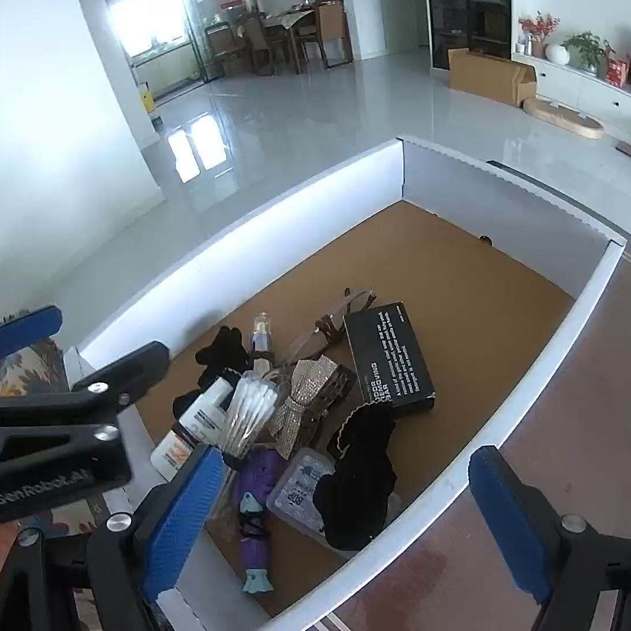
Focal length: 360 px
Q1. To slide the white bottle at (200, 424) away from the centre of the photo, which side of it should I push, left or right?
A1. right

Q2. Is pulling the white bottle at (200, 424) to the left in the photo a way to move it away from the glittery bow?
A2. yes

